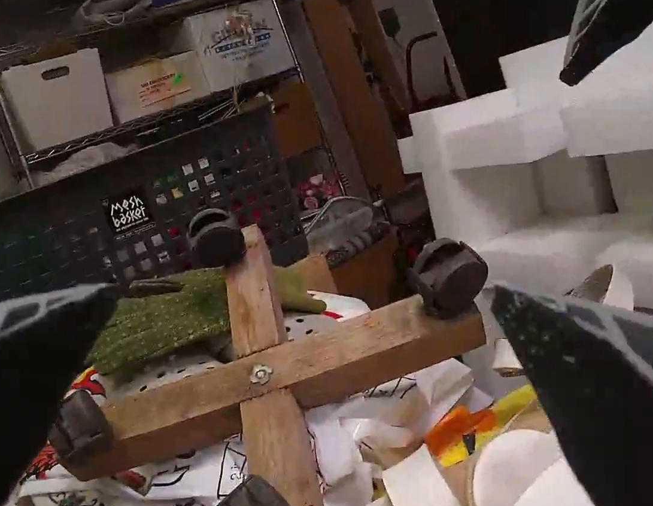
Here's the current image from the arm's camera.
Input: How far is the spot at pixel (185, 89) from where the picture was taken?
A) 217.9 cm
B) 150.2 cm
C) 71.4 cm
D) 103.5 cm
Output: A)
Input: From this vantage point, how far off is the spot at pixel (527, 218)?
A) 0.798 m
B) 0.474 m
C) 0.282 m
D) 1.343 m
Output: D)
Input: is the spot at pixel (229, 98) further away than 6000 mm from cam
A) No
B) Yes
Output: A)
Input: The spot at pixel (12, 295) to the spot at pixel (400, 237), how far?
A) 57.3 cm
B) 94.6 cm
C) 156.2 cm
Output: C)
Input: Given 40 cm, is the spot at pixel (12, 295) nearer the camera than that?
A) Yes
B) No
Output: B)
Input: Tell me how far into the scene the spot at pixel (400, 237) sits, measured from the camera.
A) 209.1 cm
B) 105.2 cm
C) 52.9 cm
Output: A)
